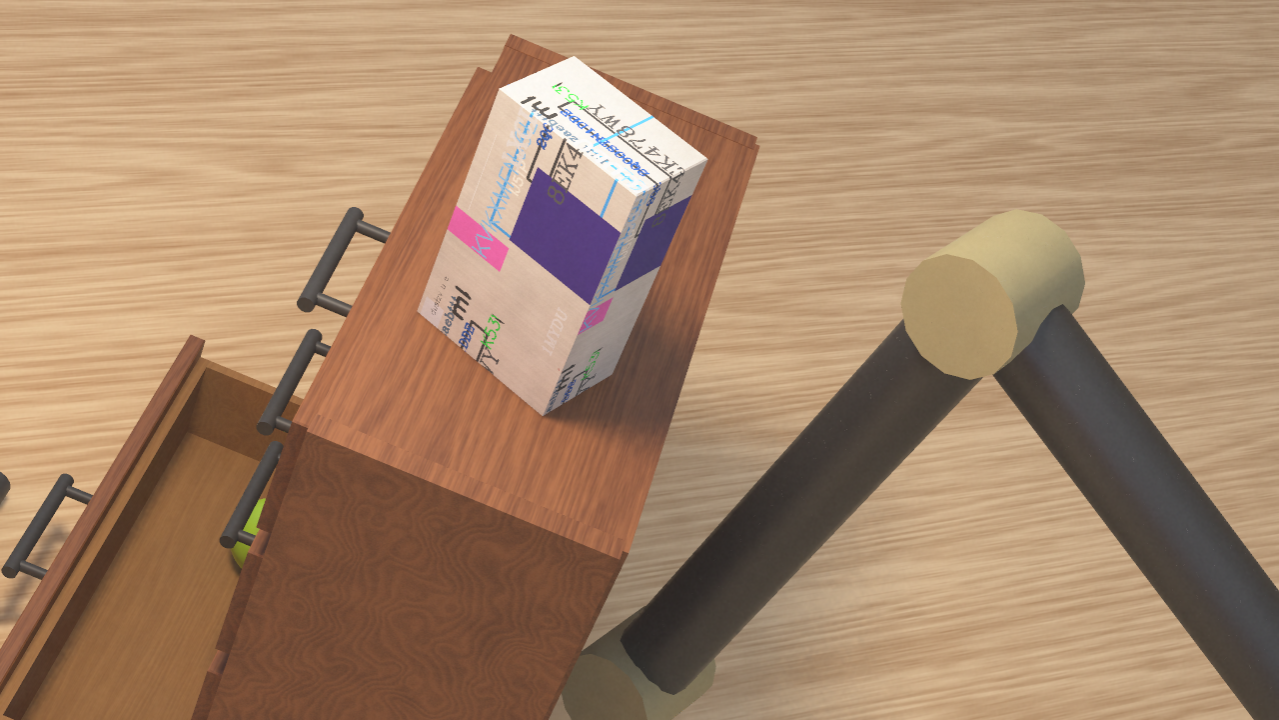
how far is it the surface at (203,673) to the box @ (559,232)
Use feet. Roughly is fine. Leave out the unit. 2
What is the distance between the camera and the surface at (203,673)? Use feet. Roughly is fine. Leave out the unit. 6
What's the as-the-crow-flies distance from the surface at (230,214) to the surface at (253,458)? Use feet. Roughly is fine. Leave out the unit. 1
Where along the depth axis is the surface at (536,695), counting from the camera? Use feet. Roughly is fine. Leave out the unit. 5
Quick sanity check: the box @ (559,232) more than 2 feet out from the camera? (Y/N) Y
